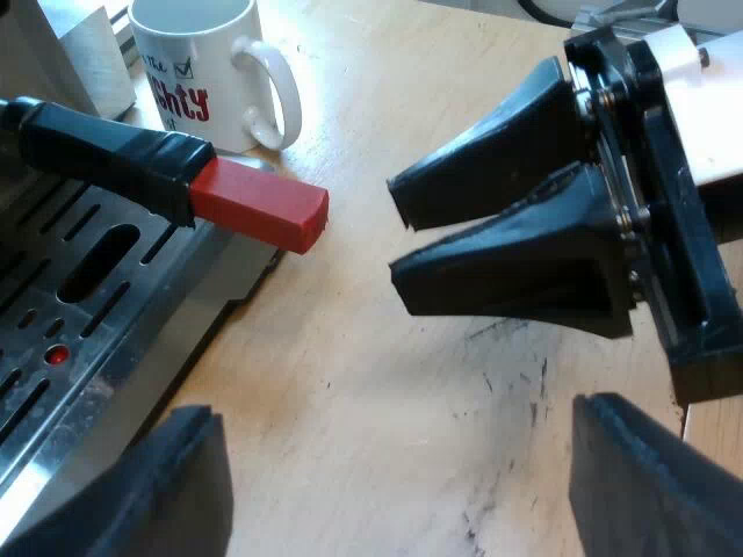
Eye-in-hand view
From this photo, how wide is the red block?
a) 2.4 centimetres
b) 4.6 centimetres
a

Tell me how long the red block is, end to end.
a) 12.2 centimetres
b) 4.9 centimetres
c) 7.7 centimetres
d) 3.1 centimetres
b

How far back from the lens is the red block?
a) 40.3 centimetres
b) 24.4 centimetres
b

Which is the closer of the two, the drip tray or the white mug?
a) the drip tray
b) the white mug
a

